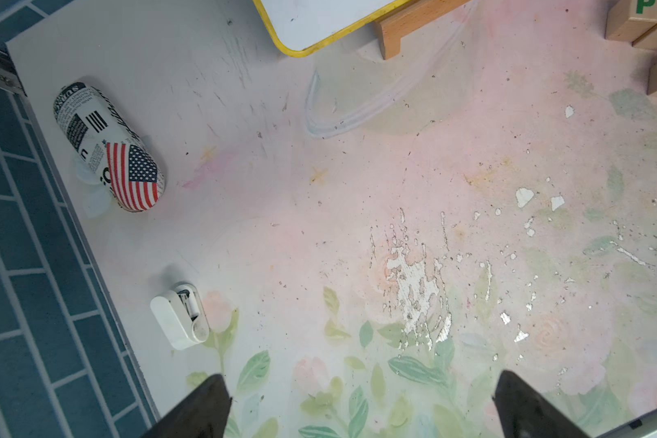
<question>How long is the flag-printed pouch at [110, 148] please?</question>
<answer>16.0 cm</answer>
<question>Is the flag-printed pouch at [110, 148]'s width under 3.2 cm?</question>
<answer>no</answer>
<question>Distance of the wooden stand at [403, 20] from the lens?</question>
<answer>25.7 cm</answer>
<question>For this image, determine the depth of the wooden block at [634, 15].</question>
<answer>26.7 cm</answer>
